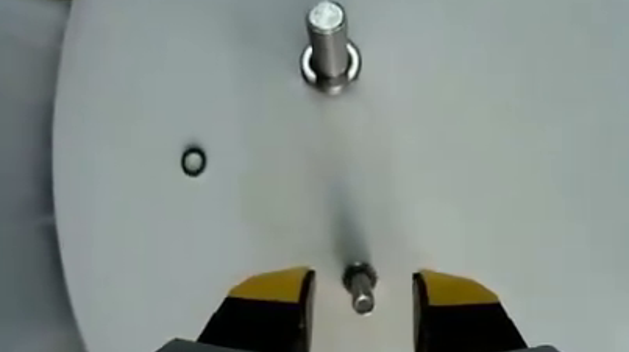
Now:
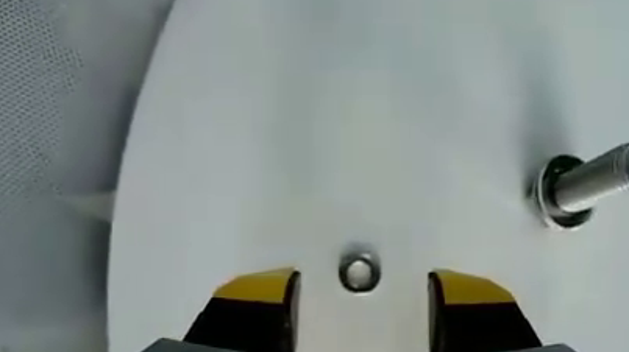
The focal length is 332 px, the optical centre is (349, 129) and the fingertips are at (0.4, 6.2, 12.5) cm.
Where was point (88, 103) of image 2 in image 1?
[17, 126]
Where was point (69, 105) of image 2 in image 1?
[5, 131]
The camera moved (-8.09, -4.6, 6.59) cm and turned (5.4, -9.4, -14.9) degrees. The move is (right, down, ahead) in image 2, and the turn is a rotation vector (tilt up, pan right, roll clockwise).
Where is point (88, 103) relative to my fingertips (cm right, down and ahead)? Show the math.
Same point in image 1: (17, 126)
Lens distortion: too large to triangulate
Estimated depth ≈ 17.2 cm
Right of the camera ≈ -17.6 cm
Down from the camera ≈ -1.8 cm
Offset = (right, down, depth) − fingertips = (-17.6, -1.8, 17.2) − (0.4, 6.2, 12.5) = (-18.0, -8.0, 4.7) cm
If I closed now, would that point be between the fingertips? no
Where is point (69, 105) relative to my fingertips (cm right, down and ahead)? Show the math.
Same point in image 1: (5, 131)
Lens distortion: too large to triangulate
Estimated depth ≈ 16.1 cm
Right of the camera ≈ -18.6 cm
Down from the camera ≈ -1.6 cm
Offset = (right, down, depth) − fingertips = (-18.6, -1.6, 16.1) − (0.4, 6.2, 12.5) = (-19.0, -7.8, 3.6) cm
If I closed now, would that point be between the fingertips? no
